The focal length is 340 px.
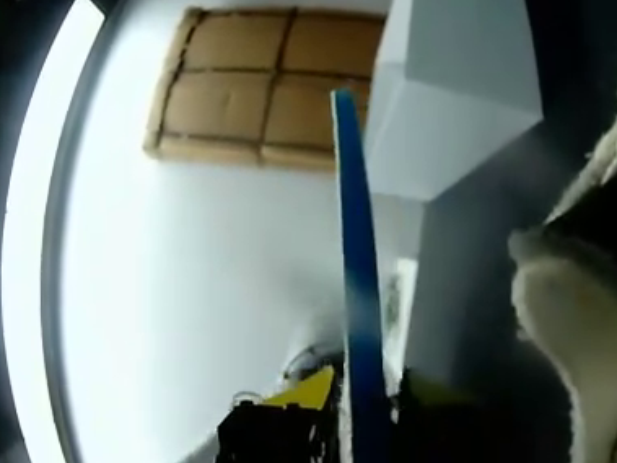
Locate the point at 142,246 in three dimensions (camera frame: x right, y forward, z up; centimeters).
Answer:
(-82.0, 156.0, -6.5)

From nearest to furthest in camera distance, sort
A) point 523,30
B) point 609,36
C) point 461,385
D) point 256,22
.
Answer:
1. point 609,36
2. point 523,30
3. point 461,385
4. point 256,22

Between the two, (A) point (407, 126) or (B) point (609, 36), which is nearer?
(B) point (609, 36)

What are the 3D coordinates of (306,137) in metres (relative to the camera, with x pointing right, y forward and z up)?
(-0.014, 1.392, 0.384)

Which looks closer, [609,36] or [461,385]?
[609,36]

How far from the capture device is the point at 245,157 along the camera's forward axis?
1442 mm

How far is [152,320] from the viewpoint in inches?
60.38

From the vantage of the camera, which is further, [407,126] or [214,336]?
[214,336]

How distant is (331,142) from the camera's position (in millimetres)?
1376

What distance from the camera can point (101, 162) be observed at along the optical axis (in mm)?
1614

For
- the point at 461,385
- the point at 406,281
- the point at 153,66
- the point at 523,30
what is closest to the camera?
the point at 523,30

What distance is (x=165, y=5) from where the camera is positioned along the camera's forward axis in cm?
164.7

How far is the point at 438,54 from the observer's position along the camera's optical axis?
0.264 metres

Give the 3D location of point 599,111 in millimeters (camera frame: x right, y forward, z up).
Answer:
(203, 172, 92)

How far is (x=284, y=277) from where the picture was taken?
4.880 ft

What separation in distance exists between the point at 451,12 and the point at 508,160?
17.0cm

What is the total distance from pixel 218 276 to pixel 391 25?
4.143ft

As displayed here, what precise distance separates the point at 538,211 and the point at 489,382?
0.181 m

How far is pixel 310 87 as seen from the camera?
1401mm

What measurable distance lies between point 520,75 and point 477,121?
0.214ft

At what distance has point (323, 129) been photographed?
138.3 cm

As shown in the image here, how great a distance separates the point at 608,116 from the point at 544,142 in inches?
3.49

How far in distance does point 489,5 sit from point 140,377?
190.8 centimetres
